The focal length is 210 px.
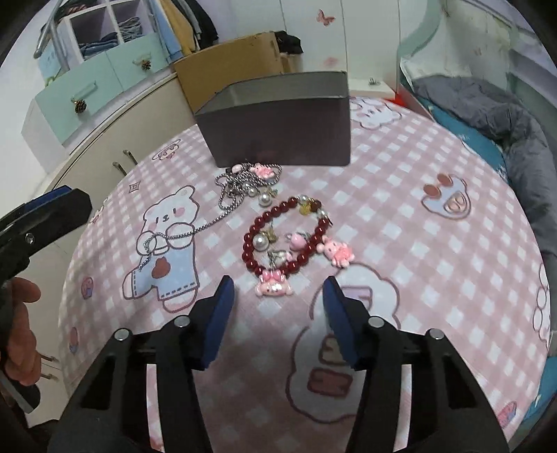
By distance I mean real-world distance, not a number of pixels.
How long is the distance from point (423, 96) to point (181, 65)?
1.271 meters

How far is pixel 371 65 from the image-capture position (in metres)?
1.093

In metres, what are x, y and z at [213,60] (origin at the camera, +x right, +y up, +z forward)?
(-0.277, 0.713, 0.689)

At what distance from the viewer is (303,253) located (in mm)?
136

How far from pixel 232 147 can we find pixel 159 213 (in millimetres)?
102

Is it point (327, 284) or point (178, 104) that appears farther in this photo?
point (178, 104)

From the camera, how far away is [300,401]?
0.087 meters

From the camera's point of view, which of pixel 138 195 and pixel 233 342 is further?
pixel 138 195

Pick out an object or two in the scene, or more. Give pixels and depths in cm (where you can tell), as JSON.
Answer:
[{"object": "dark metal box", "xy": [279, 115], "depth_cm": 15.8}, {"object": "pink charm", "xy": [264, 171], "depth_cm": 19.4}, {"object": "red bead bracelet", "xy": [284, 233]}]

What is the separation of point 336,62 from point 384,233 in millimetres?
1573

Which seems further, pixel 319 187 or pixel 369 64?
pixel 369 64

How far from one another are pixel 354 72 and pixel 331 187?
1.552 meters

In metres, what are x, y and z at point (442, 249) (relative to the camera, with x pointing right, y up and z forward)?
(0.116, -0.016, 0.119)

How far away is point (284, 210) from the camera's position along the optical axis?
0.166 m

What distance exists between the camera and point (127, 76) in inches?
23.04

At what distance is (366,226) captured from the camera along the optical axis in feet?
0.473

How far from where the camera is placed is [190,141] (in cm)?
28.7

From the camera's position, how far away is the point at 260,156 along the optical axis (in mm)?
200
